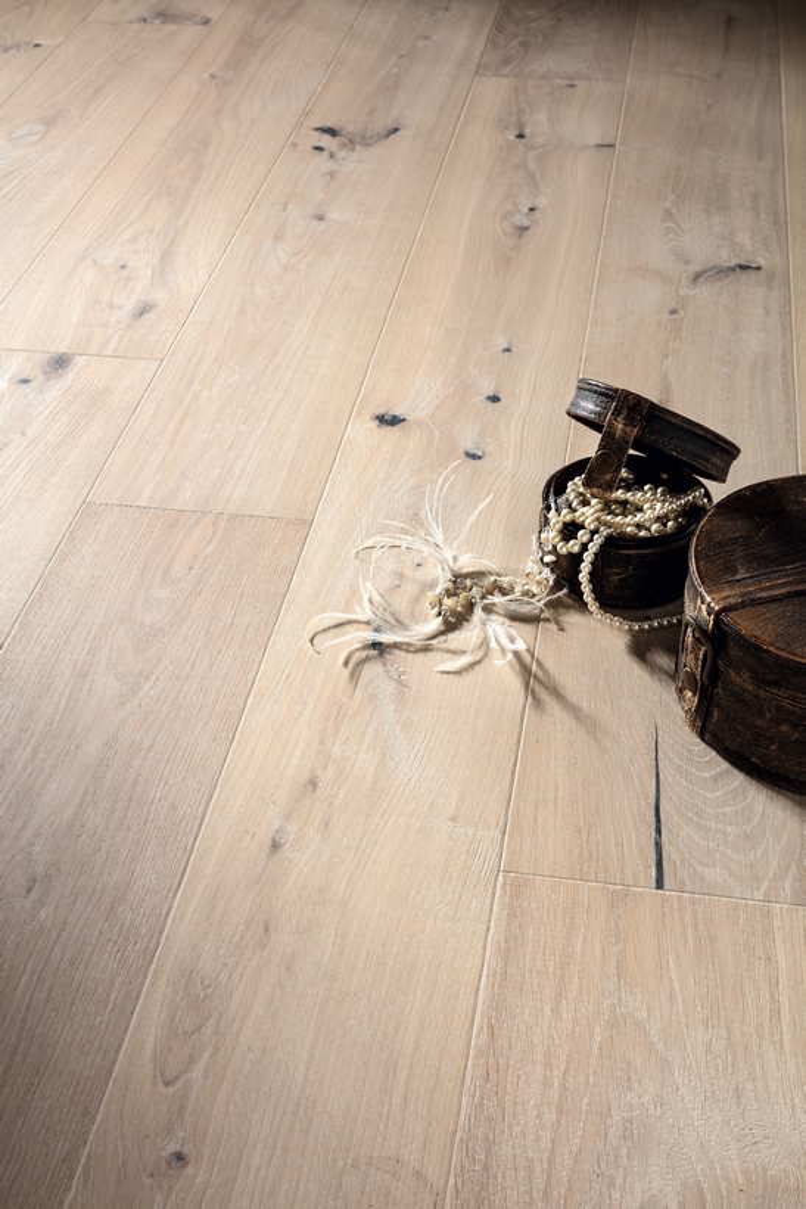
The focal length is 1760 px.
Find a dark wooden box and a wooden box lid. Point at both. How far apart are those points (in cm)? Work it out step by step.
Dark wooden box: at (650, 463), depth ~ 134.1 cm
Wooden box lid: at (656, 429), depth ~ 125.4 cm
Offset in the image plane ~ 1.9 cm
Depth offset = 134.1 - 125.4 = 8.7 cm
Straight-line distance = sqrt(offset in the image plane**2 + depth offset**2) = sqrt(1.9**2 + 8.7**2) = 8.9 cm
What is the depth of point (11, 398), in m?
1.609
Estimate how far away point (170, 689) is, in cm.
132.5
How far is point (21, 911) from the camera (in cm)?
119.1
